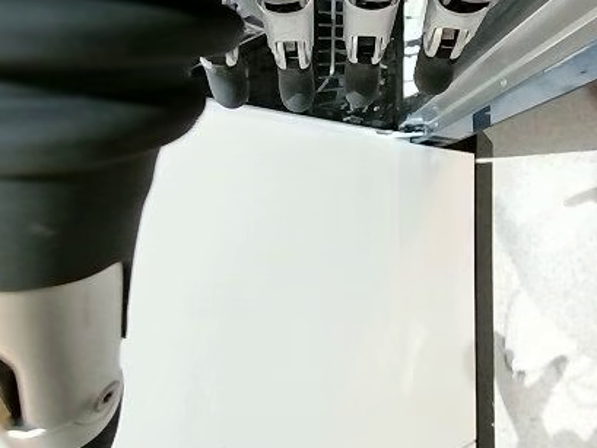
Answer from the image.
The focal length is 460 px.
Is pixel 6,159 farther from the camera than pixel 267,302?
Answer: Nope
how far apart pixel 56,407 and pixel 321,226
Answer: 16.3in
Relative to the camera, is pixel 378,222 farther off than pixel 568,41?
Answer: Yep
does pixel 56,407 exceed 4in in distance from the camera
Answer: Nope
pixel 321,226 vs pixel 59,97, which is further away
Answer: Pixel 321,226
